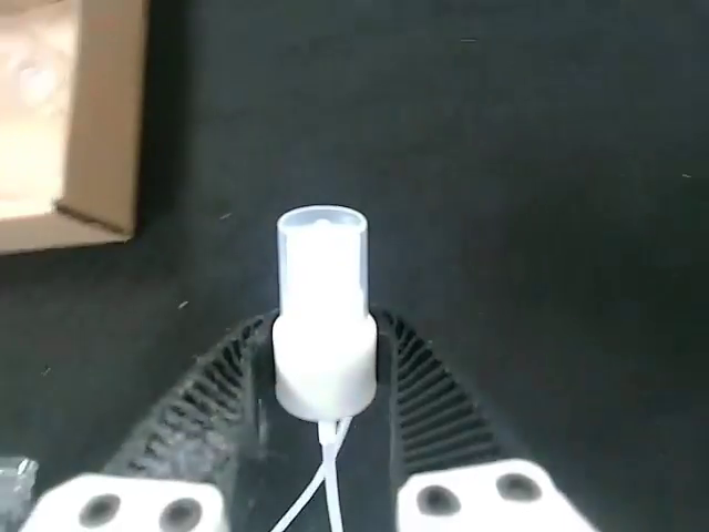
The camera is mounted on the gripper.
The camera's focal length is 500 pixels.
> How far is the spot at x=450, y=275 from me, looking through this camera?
8.4 inches
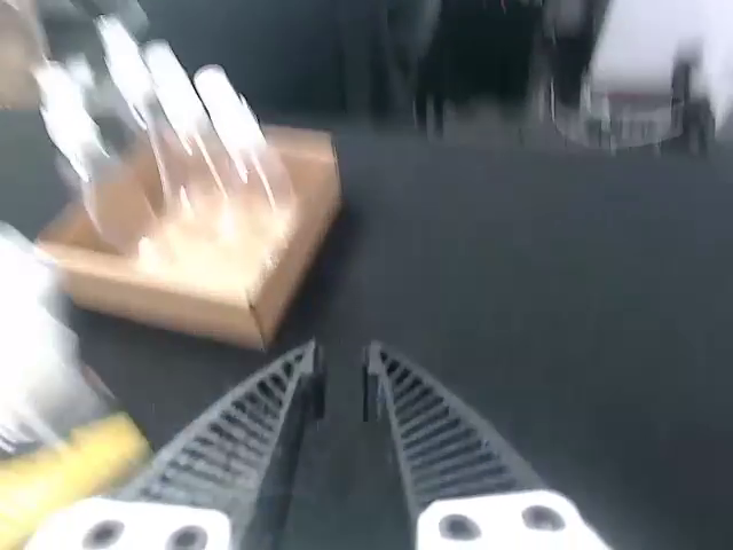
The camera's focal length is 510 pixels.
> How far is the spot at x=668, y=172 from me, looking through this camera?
15.1 inches
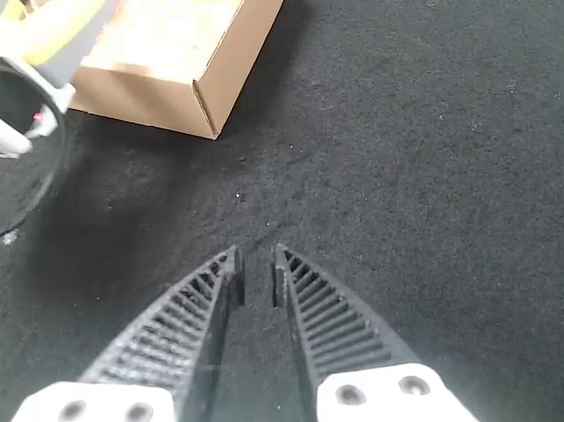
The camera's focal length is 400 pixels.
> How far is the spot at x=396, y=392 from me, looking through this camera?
3.1 inches
